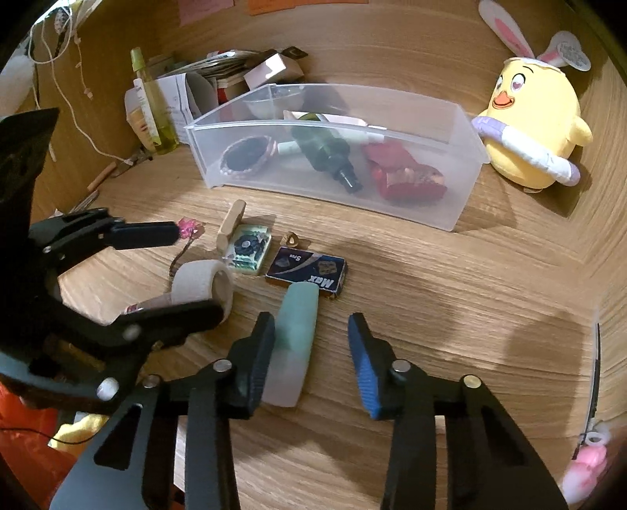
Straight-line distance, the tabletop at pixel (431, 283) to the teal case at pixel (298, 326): 0.095 m.
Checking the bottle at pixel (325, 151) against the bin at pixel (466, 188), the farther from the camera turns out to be the bottle.
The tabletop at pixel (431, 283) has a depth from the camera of 0.149 m.
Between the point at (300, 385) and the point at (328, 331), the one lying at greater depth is the point at (328, 331).
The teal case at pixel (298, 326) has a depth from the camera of 0.119 m.
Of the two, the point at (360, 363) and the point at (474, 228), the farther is the point at (474, 228).
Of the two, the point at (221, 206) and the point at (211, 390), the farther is the point at (221, 206).
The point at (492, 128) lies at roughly 0.170 m from the camera.
